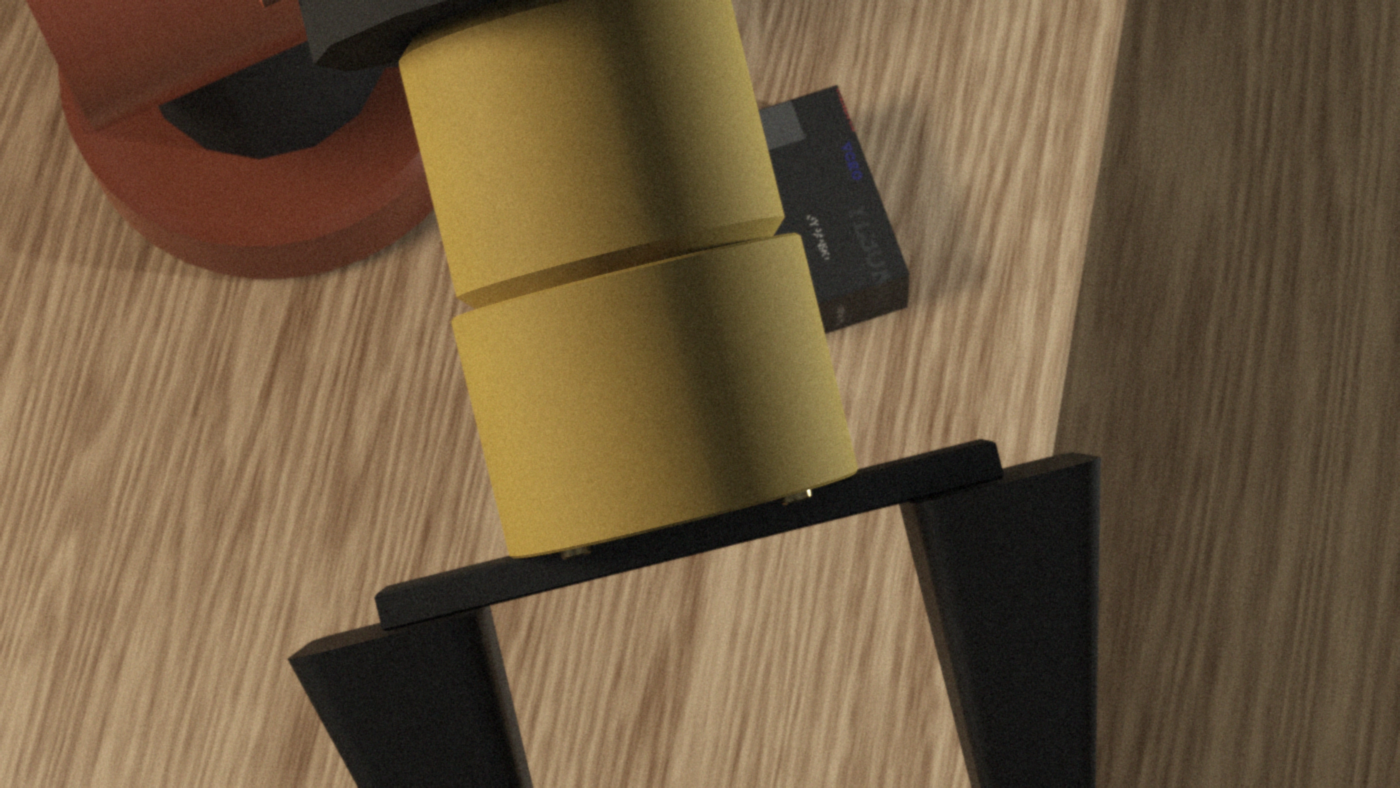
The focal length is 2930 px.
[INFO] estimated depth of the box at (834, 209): 88.8 centimetres
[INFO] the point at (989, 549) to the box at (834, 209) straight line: 45.7 centimetres
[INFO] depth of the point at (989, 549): 43.8 centimetres
